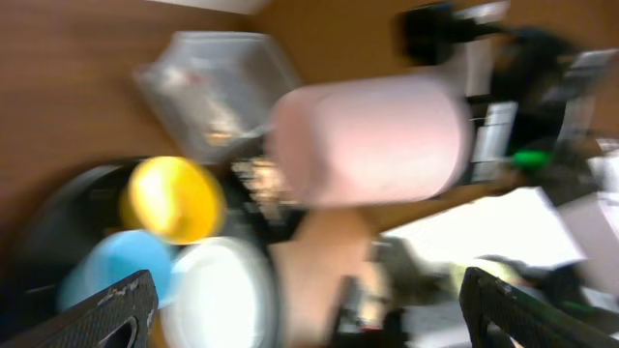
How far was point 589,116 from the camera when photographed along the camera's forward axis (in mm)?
760

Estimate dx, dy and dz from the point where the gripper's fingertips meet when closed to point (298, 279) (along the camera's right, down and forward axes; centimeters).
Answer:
(-2.1, 16.6, 50.1)

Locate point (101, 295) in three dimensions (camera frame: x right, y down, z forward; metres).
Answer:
(-0.050, 0.029, 0.075)

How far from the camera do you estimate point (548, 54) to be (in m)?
0.244

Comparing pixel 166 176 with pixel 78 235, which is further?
pixel 166 176

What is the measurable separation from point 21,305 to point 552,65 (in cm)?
48.5

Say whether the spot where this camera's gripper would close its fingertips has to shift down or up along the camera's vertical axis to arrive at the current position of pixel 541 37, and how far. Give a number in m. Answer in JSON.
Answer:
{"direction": "up", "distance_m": 0.143}

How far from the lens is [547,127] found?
0.896 ft

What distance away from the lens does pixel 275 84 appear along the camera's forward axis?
765mm

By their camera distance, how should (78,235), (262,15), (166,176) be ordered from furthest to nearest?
(262,15) > (166,176) > (78,235)

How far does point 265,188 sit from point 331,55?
0.510 meters

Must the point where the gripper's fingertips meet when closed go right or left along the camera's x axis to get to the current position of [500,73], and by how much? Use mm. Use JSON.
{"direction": "right", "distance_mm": 158}

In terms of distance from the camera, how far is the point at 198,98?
494 mm

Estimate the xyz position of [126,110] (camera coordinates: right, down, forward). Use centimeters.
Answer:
(-26.6, -9.3, 45.3)

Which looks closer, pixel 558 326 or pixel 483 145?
pixel 558 326

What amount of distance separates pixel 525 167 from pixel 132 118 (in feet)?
1.623

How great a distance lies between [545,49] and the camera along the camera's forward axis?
245 mm

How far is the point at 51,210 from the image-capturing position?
32.1 centimetres

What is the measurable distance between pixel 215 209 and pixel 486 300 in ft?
1.256

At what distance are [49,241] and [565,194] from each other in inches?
19.63

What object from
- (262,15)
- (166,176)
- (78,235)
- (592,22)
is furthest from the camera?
(262,15)

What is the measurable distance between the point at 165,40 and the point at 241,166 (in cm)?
28.0

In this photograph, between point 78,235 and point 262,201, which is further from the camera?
point 262,201

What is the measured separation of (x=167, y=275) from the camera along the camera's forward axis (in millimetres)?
311

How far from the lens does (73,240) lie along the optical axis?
0.325m

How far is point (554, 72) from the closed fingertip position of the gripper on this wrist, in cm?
27.0

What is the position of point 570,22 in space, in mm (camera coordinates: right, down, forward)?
(597, -349, 713)
